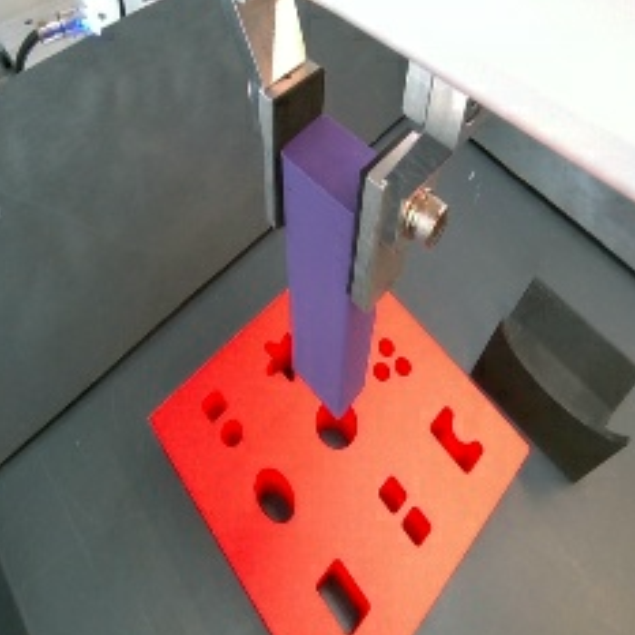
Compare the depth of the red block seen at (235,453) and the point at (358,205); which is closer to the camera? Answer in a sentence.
The point at (358,205) is closest.

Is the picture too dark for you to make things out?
No, the scene is brightly lit and things are easy to make out, though the image is a little soft.

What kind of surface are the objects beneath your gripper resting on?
A flat, dark grey surface

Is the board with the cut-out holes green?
No, the board with the cut-out holes is red.

